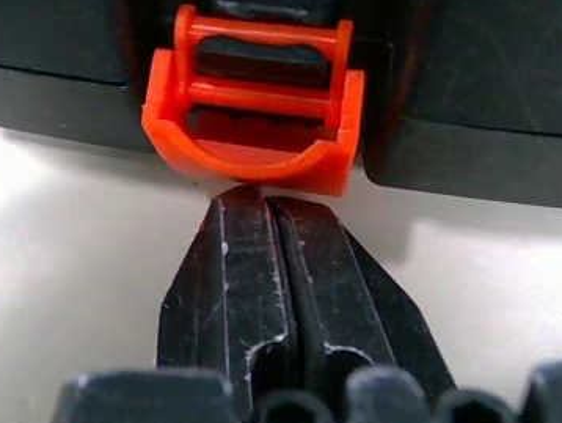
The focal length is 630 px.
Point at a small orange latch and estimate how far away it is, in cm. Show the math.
Location: (255, 132)
Opposite edges: (150, 82), (362, 111)
Size in the image = √((362 - 150)² + (111 - 82)²) = 214 px
Physical size ≈ 2.7 cm
Distance from the camera = focal length · physical size / size in the image = 630 · 2.7 / 214 = 7.9 cm
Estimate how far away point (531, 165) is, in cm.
8.4
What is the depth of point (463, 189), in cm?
9.7
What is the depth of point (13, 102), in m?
0.101
